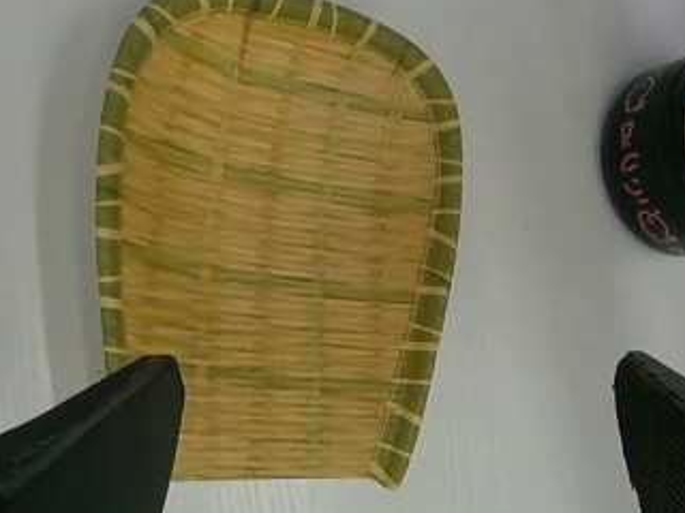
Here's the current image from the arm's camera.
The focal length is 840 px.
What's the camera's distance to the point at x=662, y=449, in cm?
12.2 cm from the camera.
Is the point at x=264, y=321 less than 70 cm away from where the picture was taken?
Yep
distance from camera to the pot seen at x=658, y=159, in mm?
Roughly 447 mm.
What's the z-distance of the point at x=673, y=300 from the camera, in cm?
51.2 cm from the camera.
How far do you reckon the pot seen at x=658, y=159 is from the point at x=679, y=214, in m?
Close to 0.033 m.
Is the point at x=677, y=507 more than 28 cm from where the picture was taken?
Nope
